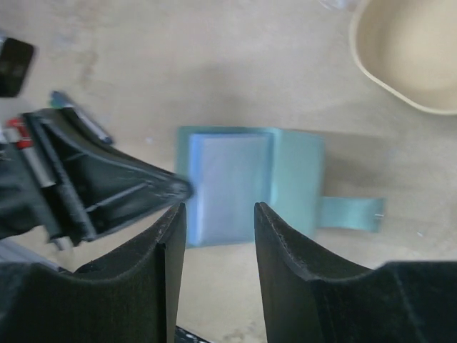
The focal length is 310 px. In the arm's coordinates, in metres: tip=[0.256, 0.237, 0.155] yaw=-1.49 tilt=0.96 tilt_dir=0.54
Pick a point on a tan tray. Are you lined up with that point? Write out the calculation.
Tan tray: at (436, 46)
Going straight down, the gripper lands at: (295, 188)
Offset right in the picture ≈ 0.089 m
Offset up in the picture ≈ 0.101 m
Picture right, in the arm's axes = (cos(yaw), sin(yaw)) = (cos(-1.49), sin(-1.49)) = (0.081, -0.997)
Picture up, in the arm's axes = (-sin(yaw), cos(yaw)) = (0.997, 0.081)
Move = offset right × picture right + offset up × picture up = 0.089 × (0.081, -0.997) + 0.101 × (0.997, 0.081) = (0.108, -0.081) m
Goal = tip + move = (0.256, 0.237) + (0.108, -0.081) = (0.364, 0.156) m
Distance to move = √(0.108² + (-0.081)²) = 0.135 m
Lined up (within 0.02 m)? 0.135 ≥ 0.02, so no
